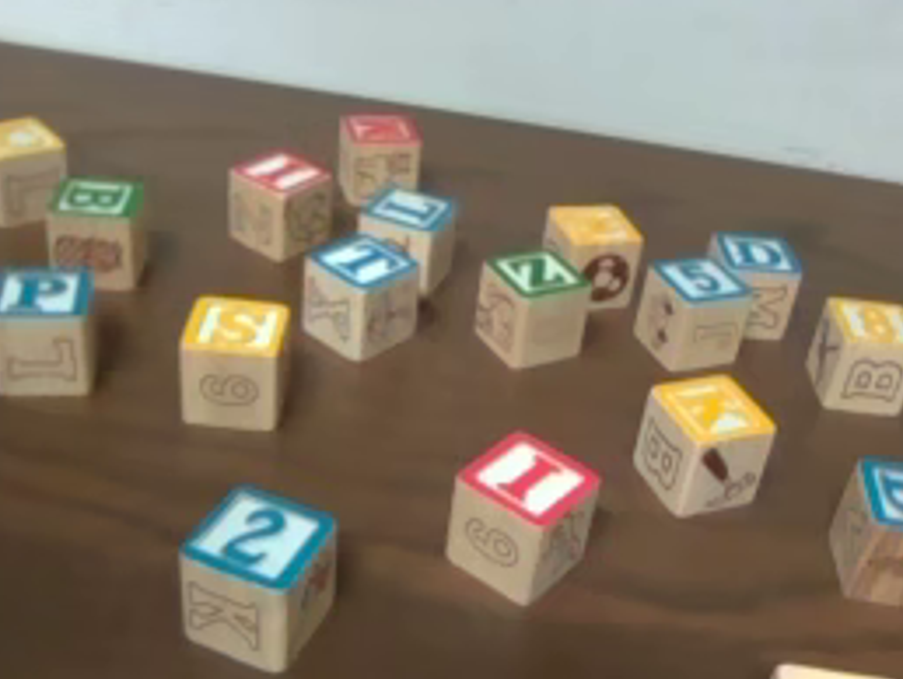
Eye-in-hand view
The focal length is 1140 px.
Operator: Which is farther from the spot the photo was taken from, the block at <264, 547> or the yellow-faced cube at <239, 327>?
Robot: the yellow-faced cube
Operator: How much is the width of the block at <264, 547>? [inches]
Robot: approximately 1.5in
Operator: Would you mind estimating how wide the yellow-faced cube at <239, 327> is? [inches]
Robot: approximately 1.3in
